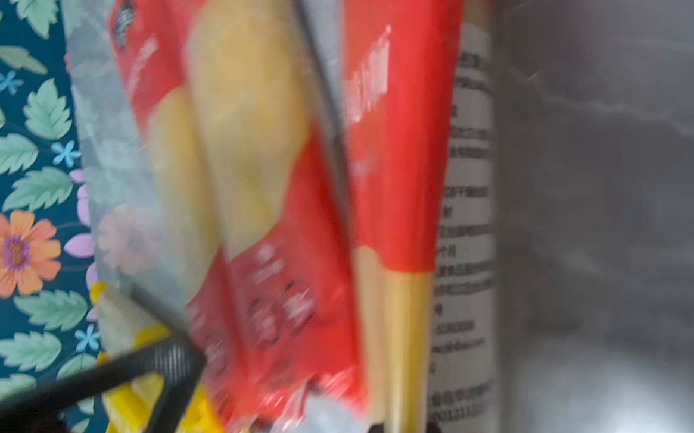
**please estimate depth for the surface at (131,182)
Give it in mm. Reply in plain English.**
Roughly 426 millimetres from the viewpoint.

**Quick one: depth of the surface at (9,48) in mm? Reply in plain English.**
616 millimetres, roughly.

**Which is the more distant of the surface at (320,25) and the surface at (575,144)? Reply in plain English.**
The surface at (320,25).

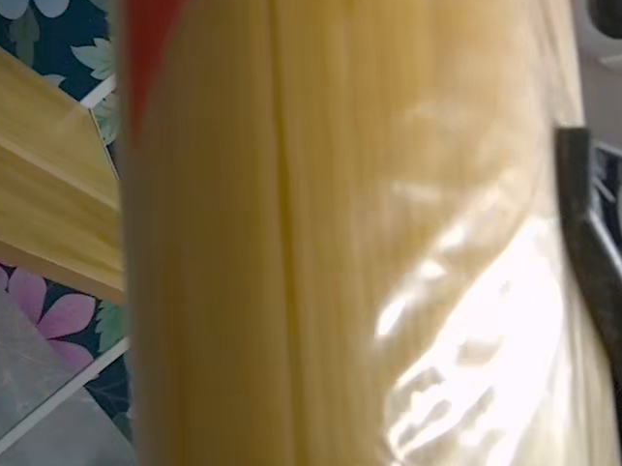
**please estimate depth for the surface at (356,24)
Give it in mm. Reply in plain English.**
Roughly 67 millimetres from the viewpoint.

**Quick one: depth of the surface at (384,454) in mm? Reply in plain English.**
68 millimetres, roughly.

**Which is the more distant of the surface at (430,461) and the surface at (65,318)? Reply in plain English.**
The surface at (65,318).

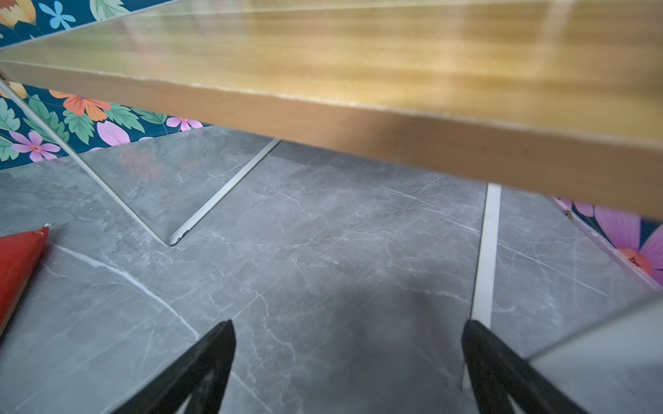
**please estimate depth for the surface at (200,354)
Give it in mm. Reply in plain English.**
Roughly 73 millimetres from the viewpoint.

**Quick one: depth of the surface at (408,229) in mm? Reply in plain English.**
222 millimetres, roughly.

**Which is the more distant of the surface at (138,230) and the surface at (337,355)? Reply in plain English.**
The surface at (138,230).

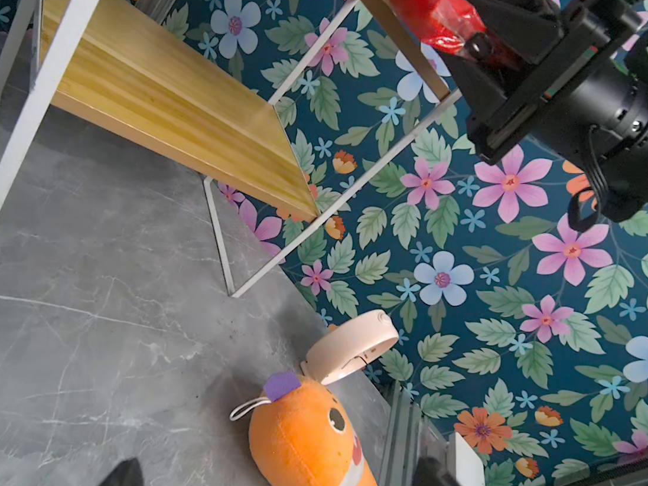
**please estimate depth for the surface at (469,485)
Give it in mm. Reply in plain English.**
Roughly 87 millimetres from the viewpoint.

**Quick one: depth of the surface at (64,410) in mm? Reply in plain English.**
284 millimetres, roughly.

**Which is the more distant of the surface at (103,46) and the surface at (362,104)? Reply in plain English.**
The surface at (362,104).

